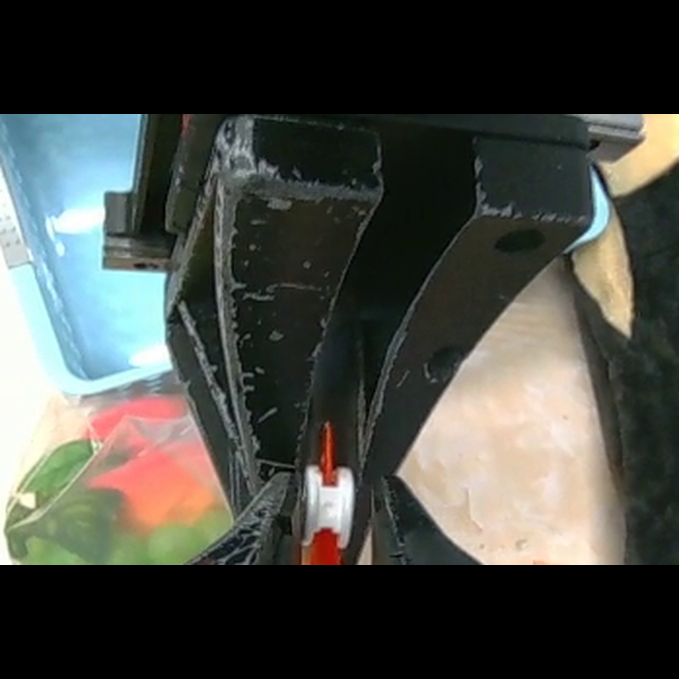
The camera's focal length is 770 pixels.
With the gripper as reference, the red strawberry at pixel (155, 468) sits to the left.
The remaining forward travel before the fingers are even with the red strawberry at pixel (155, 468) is 10cm.
